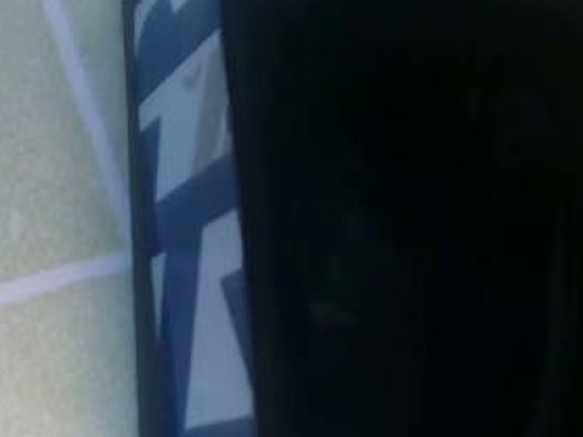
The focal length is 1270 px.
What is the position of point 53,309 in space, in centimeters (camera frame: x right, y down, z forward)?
(-3.4, 1.3, 18.0)

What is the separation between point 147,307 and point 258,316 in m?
0.034

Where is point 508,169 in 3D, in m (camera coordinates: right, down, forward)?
(0.033, -0.007, 0.193)

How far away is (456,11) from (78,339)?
0.072m

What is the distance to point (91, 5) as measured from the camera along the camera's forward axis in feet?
0.634

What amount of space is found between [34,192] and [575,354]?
83mm

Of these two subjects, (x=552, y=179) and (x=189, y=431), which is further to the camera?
(x=552, y=179)

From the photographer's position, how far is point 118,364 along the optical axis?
7.15 inches

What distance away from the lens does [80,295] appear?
0.182 m

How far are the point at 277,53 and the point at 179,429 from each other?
0.052m

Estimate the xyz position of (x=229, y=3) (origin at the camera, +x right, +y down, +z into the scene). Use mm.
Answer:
(-7, -25, 154)

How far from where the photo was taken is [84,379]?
0.179m

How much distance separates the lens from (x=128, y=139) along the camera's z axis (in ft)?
0.623

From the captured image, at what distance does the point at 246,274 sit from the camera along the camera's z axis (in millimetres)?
156

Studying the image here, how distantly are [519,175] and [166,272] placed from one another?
0.184 feet

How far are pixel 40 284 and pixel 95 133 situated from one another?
0.024m

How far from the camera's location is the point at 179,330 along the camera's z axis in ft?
0.568

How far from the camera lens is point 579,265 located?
192 millimetres

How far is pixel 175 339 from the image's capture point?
17.4cm
